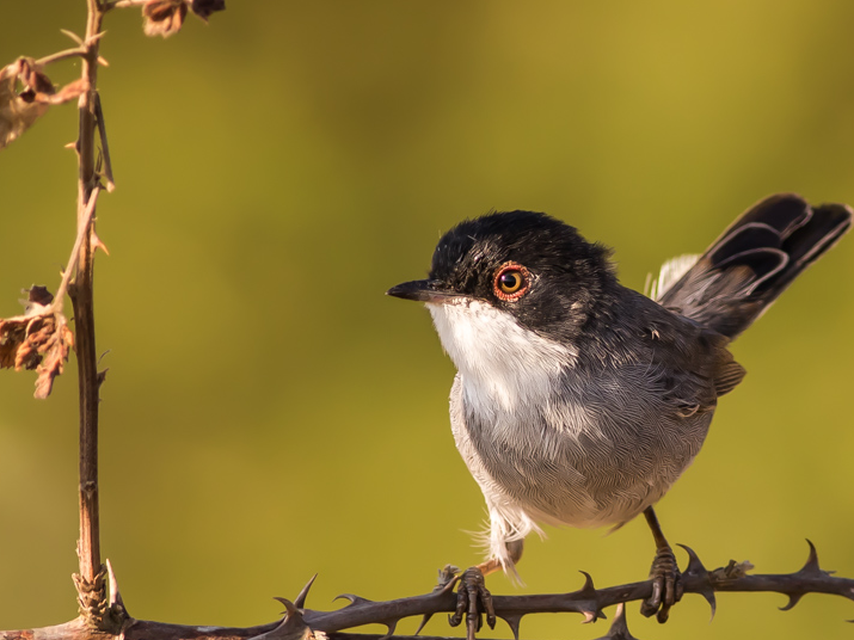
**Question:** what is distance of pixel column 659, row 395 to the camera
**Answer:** 25.8 cm.

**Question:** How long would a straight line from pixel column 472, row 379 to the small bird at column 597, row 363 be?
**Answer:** 1.8 cm.

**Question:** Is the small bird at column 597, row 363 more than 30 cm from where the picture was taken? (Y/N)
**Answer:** N.

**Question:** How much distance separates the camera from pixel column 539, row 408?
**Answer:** 25.2 cm.

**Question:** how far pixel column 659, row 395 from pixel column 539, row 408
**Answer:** 2.0 cm.

